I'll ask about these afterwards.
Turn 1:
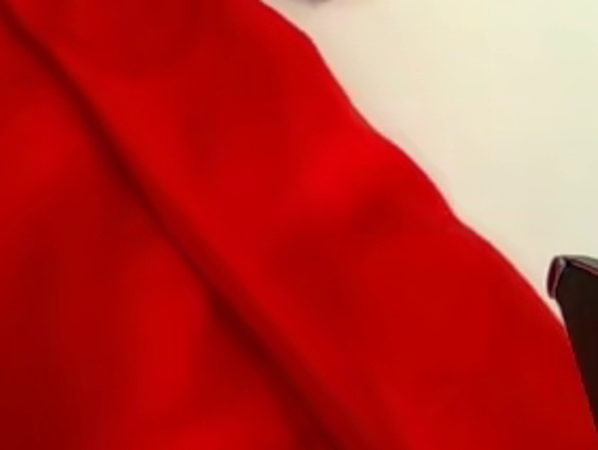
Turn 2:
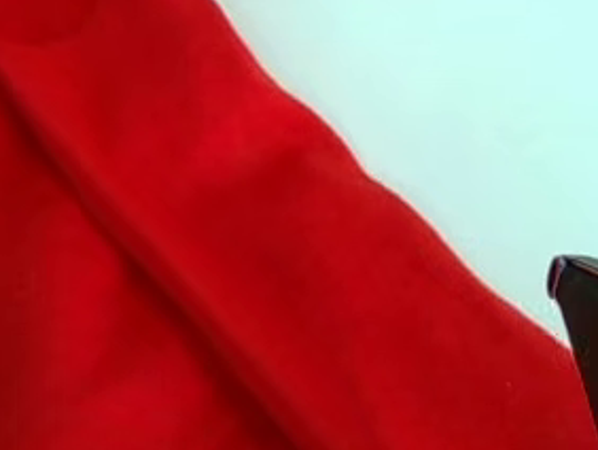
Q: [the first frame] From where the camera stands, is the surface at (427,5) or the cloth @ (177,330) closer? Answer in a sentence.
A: Comparing how far the surface at (427,5) and the cloth @ (177,330) are from the camera, the nearer is the cloth @ (177,330).
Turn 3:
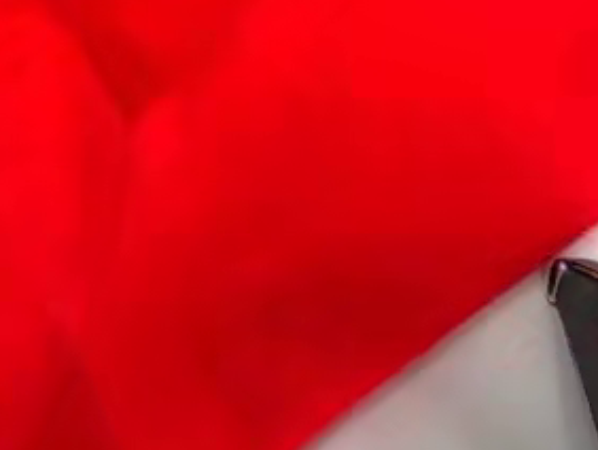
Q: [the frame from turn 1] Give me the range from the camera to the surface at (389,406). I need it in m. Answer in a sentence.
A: The surface at (389,406) has a depth from the camera of 0.141 m.
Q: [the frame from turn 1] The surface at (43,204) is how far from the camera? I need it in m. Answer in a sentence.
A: Measured from the camera, the surface at (43,204) is 0.162 m away.
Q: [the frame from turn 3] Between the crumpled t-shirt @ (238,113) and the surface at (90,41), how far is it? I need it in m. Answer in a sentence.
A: distance from the surface at (90,41) to the crumpled t-shirt @ (238,113) is roughly 0.037 m
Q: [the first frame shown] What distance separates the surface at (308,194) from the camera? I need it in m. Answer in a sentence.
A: Along the camera's viewing axis, the surface at (308,194) is 0.166 m out.
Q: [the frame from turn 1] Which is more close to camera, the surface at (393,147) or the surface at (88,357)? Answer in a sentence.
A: From the camera's viewpoint, the closer of the surface at (393,147) and the surface at (88,357) is the surface at (88,357).
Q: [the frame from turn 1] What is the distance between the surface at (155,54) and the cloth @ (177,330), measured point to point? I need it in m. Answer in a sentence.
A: The cloth @ (177,330) lies at a distance from the surface at (155,54) of about 0.066 m.
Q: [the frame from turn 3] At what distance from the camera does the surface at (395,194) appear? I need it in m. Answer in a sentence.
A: The distance from the camera to the surface at (395,194) is 0.104 m.
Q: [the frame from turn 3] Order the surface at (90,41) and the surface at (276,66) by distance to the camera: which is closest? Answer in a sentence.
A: The nearer to the camera, of the surface at (90,41) and the surface at (276,66), is the surface at (276,66).
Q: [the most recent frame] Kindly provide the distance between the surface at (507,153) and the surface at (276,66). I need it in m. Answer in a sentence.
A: The real-world distance between the surface at (507,153) and the surface at (276,66) is approximately 0.031 m.
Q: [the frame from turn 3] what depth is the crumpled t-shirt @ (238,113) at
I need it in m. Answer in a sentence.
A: Looking through the camera, the crumpled t-shirt @ (238,113) is about 0.108 m away.
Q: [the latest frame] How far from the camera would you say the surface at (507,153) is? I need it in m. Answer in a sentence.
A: The camera sees the surface at (507,153) at a depth of 0.101 m.
